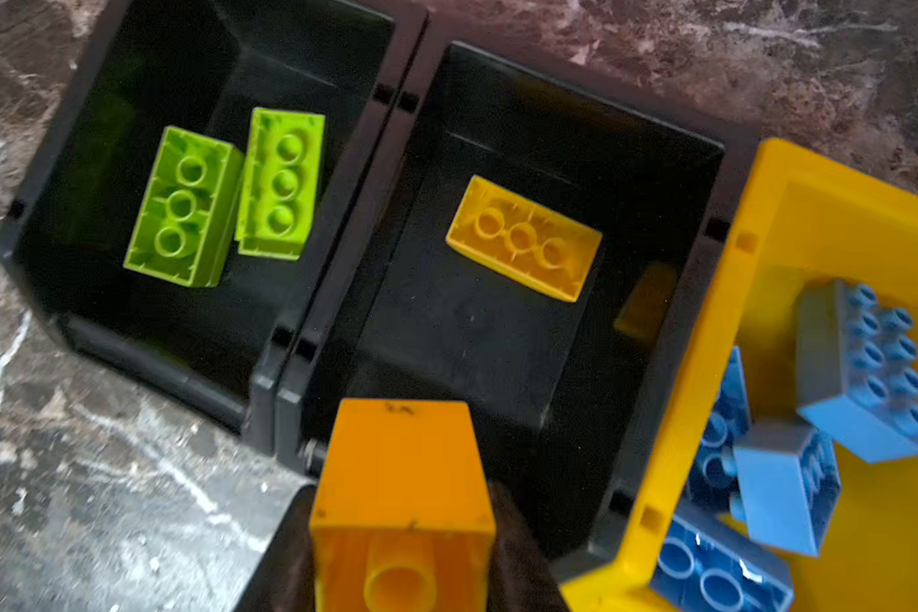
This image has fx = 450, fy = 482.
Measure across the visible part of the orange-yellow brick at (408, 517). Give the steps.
Physical size ~ 2.9 cm
Edges: (310, 517), (493, 517)
Apparent size = 493 - 310 = 183 px
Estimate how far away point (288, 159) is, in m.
0.208
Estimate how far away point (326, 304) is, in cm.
15.2
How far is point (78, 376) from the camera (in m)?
0.239
